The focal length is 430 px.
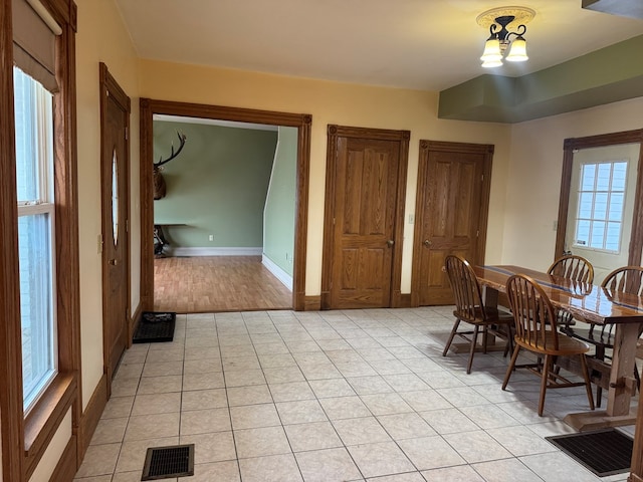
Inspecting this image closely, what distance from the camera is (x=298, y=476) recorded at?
2119 millimetres

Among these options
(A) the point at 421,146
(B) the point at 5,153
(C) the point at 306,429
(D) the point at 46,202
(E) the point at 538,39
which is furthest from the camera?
(A) the point at 421,146

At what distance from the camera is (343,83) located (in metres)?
5.02

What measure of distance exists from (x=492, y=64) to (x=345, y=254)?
2737 millimetres

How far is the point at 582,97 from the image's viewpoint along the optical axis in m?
4.05

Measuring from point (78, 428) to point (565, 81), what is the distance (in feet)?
15.0

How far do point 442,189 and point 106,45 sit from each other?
4008 millimetres

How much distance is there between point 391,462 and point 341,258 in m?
3.13

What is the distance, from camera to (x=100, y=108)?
263 cm

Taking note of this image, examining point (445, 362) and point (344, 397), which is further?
point (445, 362)

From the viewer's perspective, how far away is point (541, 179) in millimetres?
5219

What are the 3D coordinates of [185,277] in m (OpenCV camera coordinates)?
(-2.20, 0.59, 6.98)

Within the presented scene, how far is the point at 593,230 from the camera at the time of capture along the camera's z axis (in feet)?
14.8

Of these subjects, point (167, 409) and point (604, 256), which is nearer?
point (167, 409)

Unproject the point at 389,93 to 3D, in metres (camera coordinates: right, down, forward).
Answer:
(0.81, -1.76, 5.17)

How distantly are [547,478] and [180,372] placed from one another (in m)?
2.49

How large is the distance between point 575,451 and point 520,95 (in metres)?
3.47

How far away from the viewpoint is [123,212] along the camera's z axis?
356cm

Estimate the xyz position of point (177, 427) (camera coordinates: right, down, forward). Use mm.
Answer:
(-843, 1089, 2529)

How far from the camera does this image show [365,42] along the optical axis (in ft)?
12.2

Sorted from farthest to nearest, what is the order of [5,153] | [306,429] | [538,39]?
[538,39], [306,429], [5,153]

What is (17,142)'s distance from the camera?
168cm

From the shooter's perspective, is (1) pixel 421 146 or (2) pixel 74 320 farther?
(1) pixel 421 146
